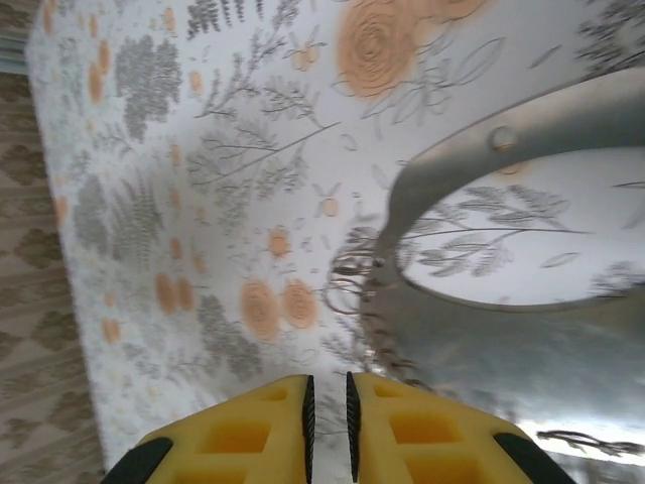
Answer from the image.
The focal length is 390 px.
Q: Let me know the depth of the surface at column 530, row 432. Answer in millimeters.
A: 147 mm
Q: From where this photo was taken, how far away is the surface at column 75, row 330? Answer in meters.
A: 0.678 m
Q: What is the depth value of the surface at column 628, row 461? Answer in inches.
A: 5.0 in
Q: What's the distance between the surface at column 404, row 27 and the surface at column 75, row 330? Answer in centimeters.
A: 74.0 cm
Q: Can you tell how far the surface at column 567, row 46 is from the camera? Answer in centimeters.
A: 12.1 cm
